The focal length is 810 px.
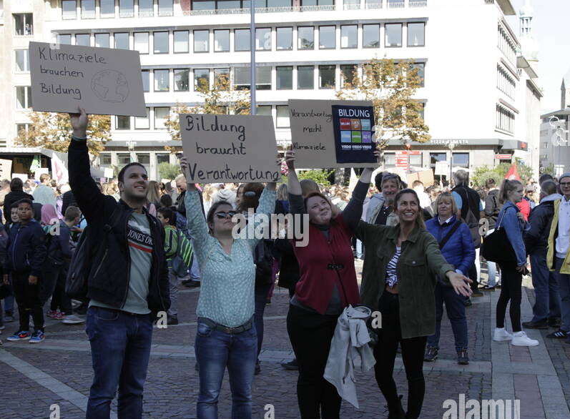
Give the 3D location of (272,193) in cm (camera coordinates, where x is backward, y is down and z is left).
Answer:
(-605, -12, 9)

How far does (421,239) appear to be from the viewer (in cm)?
618

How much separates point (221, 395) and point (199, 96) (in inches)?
2168

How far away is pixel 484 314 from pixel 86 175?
350 inches

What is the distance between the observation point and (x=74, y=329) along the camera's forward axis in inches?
438

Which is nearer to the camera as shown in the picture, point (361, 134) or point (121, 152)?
point (361, 134)

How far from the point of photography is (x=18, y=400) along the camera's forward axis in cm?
719

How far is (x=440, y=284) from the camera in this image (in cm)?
912

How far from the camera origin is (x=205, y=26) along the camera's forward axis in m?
66.1

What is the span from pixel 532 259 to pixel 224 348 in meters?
6.93

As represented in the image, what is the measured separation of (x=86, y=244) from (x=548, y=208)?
769 centimetres

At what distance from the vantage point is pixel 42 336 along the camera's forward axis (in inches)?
401

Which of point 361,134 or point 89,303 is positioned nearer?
point 89,303

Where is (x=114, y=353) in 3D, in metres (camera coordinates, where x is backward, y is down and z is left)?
(-5.11, 0.92, 1.09)

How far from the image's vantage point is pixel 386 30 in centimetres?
6353

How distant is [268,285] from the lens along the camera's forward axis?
8107mm

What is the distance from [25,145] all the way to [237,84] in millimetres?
17313

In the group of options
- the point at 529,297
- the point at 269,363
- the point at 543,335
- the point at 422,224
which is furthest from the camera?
the point at 529,297

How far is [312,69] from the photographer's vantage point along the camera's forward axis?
64.3 meters

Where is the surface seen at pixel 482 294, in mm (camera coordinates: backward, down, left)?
(-14913, 1564, -3636)

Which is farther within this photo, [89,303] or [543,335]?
[543,335]

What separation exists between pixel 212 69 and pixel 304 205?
6134 cm

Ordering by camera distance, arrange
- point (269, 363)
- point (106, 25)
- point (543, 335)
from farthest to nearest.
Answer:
point (106, 25) > point (543, 335) > point (269, 363)
